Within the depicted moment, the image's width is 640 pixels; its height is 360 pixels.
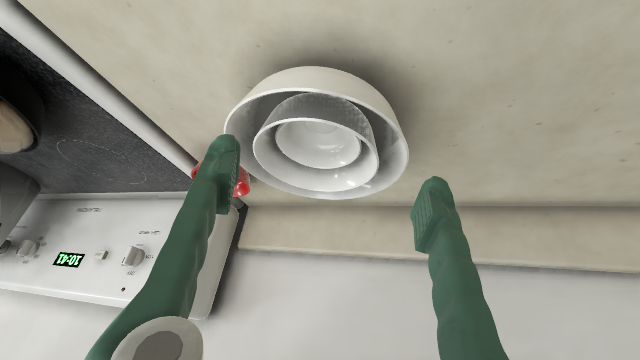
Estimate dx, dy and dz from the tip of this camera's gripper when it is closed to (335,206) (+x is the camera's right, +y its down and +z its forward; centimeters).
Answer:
(2.6, 5.6, 41.5)

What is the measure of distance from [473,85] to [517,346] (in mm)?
379

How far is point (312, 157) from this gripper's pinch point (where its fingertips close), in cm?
19.7

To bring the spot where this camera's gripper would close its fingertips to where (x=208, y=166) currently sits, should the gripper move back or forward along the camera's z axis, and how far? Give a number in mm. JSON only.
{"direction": "back", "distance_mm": 37}

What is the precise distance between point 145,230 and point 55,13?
436 millimetres

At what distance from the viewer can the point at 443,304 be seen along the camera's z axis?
10.9 centimetres

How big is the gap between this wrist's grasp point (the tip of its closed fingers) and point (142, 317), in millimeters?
122

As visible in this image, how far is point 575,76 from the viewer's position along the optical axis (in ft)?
0.882

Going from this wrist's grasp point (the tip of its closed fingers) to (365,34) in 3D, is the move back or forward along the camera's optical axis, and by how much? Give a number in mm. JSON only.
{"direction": "forward", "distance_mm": 86}

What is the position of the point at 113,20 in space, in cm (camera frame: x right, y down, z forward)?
(-20.8, -16.1, 28.7)

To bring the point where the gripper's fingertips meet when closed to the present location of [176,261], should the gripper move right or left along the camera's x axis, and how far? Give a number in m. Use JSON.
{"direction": "left", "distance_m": 0.050}

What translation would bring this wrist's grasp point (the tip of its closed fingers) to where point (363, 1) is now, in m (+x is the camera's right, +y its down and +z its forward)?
(0.031, -0.149, 0.061)

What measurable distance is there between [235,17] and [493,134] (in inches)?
12.55

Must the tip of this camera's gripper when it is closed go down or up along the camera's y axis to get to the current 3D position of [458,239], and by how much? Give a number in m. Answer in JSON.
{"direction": "down", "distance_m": 0.027}

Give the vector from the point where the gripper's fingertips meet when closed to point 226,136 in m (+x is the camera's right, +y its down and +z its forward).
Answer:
(-0.058, -0.024, -0.018)

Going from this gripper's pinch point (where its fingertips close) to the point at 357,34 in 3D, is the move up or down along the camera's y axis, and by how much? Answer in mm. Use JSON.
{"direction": "up", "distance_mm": 134}

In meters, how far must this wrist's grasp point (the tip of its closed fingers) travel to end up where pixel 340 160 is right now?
0.186

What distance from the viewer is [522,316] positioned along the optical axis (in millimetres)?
427

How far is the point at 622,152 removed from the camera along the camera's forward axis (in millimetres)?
345

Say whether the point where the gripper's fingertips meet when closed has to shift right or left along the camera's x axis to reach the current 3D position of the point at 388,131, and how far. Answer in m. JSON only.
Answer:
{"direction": "right", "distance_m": 0.073}
